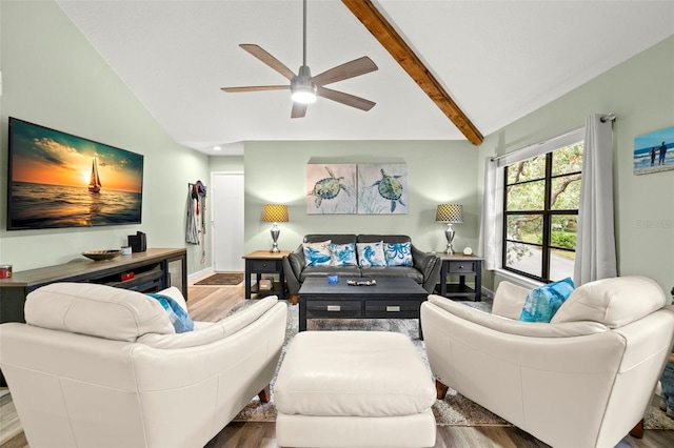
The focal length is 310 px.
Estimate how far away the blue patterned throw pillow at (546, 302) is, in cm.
168.7
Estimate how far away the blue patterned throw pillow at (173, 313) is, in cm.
153.0
